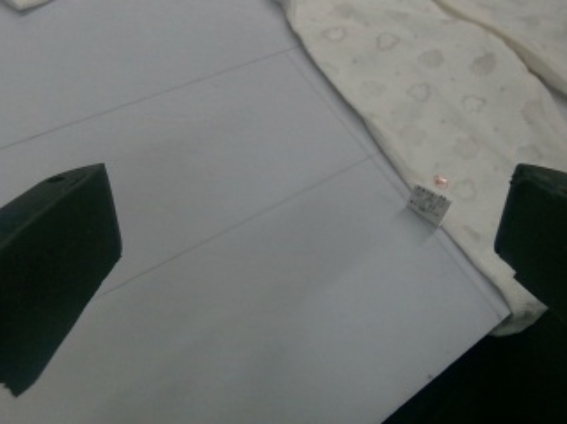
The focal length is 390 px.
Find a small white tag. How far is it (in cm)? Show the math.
Pixel: (429, 203)
Edges: (410, 195), (445, 213)
Size in the image = sqrt((445 - 410)^2 + (213 - 195)^2) = 39 px
Physical size: about 1.9 cm
Depth = focal length * physical size / size in the image = 390 * 1.9 / 39 = 19.0 cm
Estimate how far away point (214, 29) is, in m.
0.249
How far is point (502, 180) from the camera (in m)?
0.223
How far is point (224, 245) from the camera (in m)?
0.183
